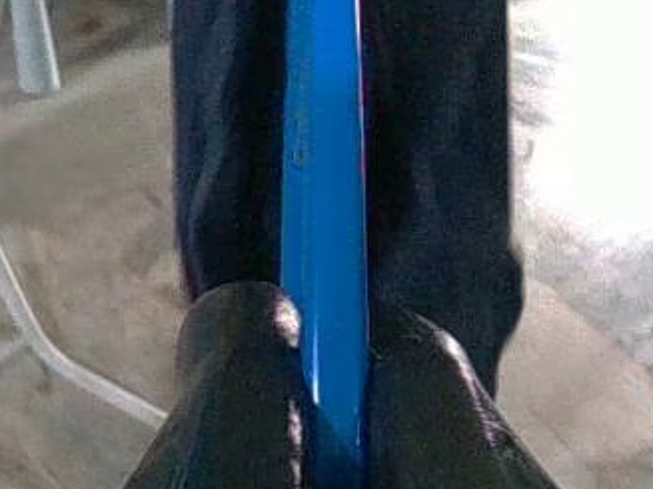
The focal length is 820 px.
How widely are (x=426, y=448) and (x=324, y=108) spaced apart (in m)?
0.048

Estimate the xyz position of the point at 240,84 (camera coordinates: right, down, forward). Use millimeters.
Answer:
(-13, -25, 128)

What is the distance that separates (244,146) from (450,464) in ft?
0.246

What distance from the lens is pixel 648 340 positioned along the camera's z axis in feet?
4.113

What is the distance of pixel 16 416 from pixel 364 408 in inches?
39.84

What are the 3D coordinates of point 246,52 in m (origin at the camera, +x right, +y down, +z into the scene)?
(-0.012, -0.030, 0.128)

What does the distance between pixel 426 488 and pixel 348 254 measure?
29 millimetres

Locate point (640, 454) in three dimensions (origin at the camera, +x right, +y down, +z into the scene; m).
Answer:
(0.406, 0.273, 1.082)

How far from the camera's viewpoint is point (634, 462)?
3.518 ft

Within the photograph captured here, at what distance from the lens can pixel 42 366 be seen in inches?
41.43

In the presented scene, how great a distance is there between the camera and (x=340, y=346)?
7.8 cm

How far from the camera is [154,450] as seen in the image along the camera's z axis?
0.068m

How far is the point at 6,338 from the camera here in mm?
1082

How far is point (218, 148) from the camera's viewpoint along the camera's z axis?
0.130 m

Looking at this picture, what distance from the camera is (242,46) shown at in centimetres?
12.8

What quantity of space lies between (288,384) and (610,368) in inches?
47.57

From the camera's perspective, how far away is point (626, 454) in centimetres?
107.9
